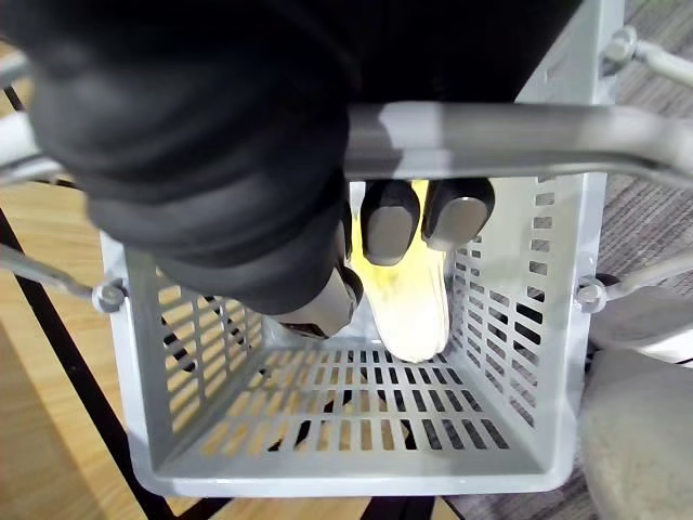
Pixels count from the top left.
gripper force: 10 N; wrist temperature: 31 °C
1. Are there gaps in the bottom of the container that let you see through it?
Yes, there are slots.
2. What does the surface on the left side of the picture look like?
Light wood with visible grain.
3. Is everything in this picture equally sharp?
No, the dark shape at the top left and the bar across the top are blurred, while the lower part is clearer.
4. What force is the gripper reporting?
The gripper is reporting a force of 10 N.
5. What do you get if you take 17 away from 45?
28
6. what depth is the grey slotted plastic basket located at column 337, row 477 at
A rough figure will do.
It's 20 centimetres away.
